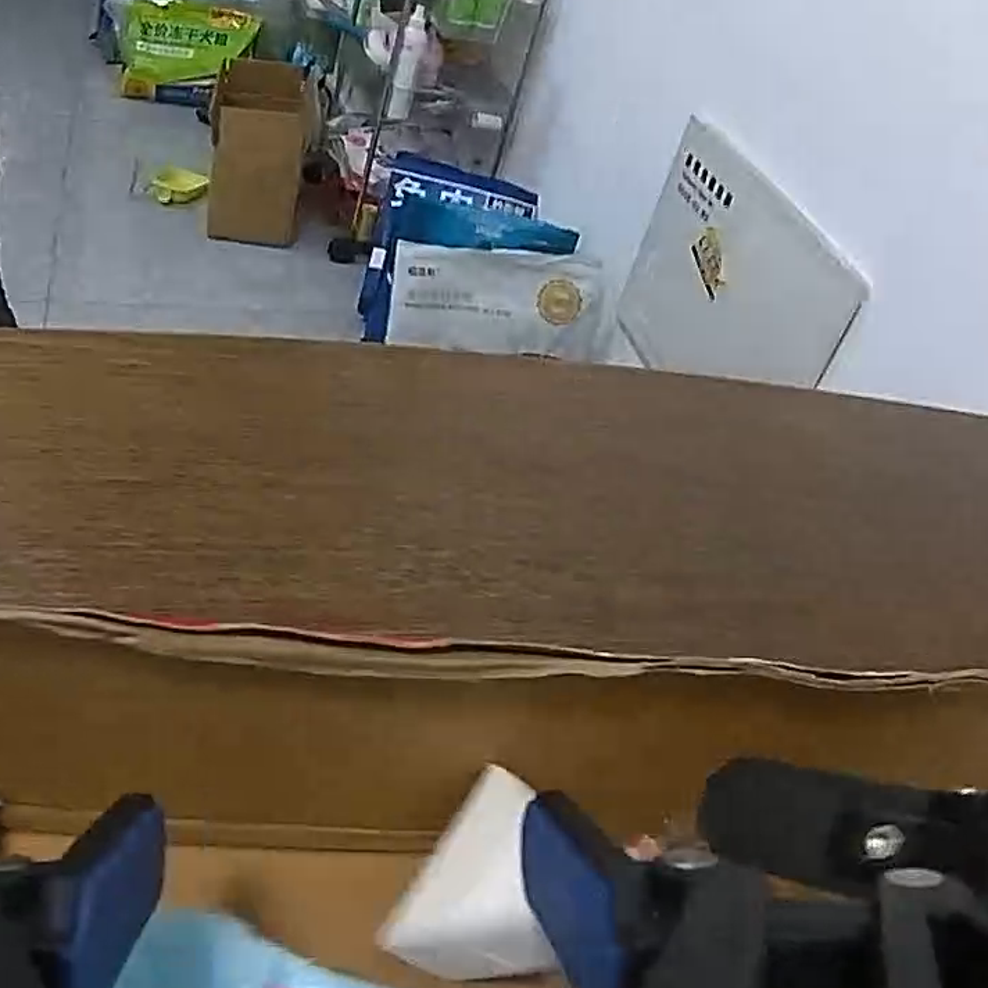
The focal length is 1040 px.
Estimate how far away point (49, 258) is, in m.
1.753
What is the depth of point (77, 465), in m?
0.293
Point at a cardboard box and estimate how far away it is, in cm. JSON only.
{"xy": [262, 101], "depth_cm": 182.4}
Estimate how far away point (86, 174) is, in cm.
200.6
